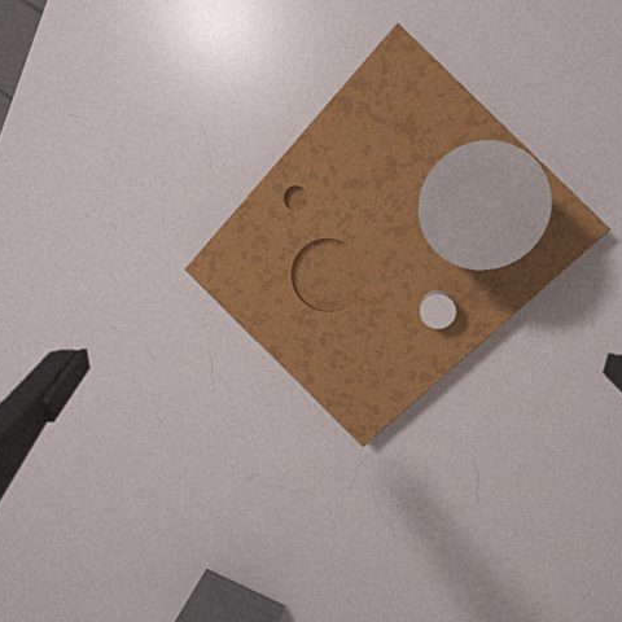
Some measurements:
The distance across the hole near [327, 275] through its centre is 1in.
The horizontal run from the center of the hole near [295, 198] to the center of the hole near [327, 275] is 1in.
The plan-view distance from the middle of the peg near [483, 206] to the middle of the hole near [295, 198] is 2in.
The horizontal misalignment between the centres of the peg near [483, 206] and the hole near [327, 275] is 2in.
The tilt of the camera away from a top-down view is 16°.
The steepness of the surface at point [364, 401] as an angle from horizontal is 0°.
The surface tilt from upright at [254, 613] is 0°.
